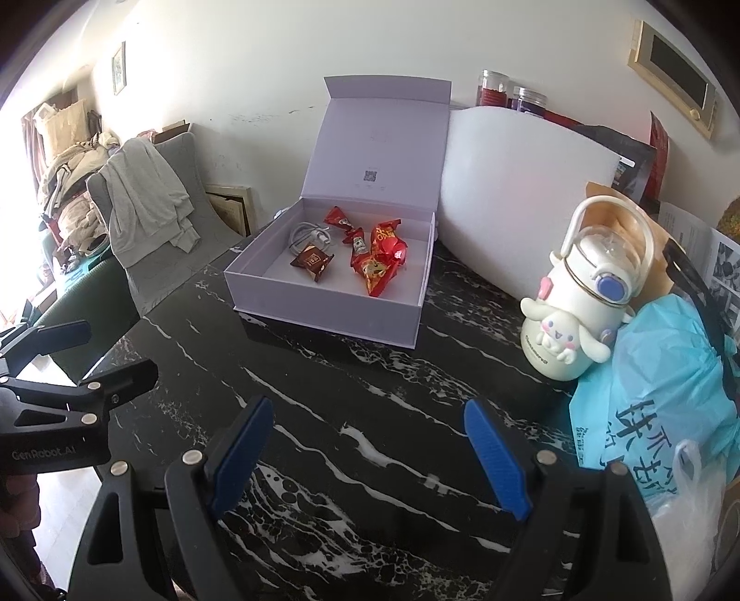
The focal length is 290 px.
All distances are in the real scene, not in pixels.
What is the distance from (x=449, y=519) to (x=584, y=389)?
0.194 m

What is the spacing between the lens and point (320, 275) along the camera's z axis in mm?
375

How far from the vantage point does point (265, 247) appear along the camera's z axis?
0.360 meters

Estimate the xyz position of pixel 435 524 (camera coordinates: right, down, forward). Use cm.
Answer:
(5.2, 15.8, 17.4)

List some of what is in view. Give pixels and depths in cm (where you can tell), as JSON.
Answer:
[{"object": "white cartoon bottle", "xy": [574, 319], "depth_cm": 20.0}, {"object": "blue plastic bag", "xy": [666, 393]}]

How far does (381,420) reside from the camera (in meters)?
0.240

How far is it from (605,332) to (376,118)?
1.525 ft

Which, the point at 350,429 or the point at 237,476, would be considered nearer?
the point at 237,476

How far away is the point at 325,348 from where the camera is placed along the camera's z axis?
0.966 ft

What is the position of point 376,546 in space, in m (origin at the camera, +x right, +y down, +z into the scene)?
(0.006, 0.169, 0.163)

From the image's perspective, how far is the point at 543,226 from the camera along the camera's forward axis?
0.289 metres

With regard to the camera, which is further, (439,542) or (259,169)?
(259,169)

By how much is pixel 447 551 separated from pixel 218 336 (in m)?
0.316

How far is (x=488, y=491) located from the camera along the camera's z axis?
0.627ft

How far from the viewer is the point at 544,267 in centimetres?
30.4

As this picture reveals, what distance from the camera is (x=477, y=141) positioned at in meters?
0.325

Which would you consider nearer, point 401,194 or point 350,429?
point 350,429

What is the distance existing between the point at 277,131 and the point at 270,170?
0.142 m
